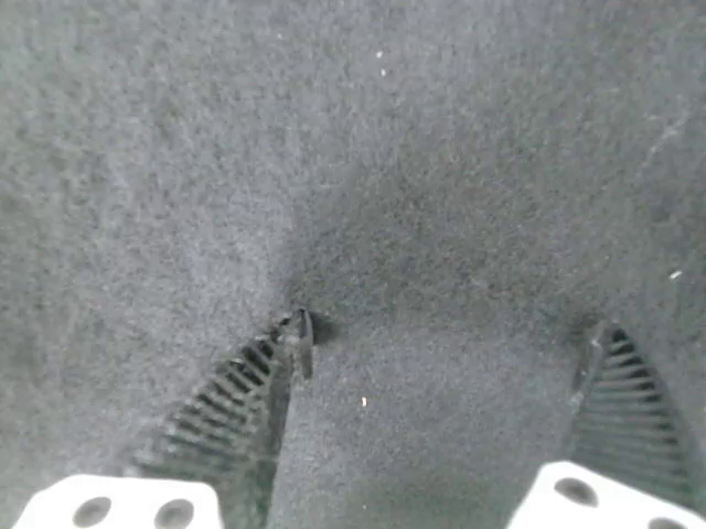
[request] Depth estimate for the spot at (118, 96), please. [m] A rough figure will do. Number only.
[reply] 0.10
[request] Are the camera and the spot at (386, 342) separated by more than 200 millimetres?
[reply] Nope.
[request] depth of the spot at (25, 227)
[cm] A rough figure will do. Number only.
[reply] 11
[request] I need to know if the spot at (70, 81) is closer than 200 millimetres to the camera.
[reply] Yep.
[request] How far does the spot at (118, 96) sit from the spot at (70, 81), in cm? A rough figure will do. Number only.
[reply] 1
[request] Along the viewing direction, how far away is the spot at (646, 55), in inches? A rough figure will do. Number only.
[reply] 4
